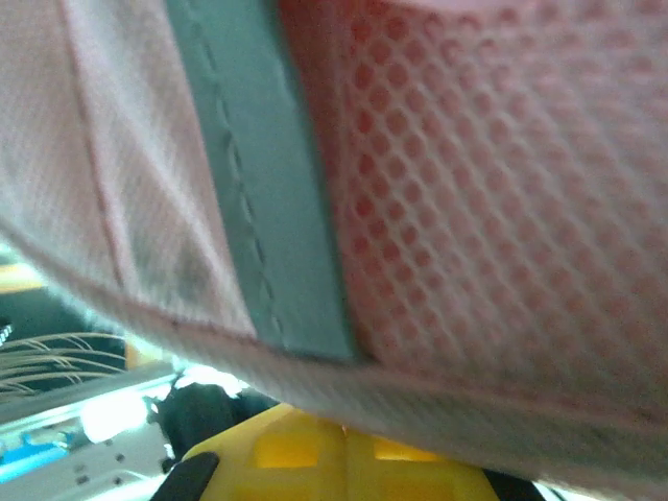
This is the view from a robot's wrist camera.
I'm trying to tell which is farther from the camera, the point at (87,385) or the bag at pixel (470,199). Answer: The point at (87,385).
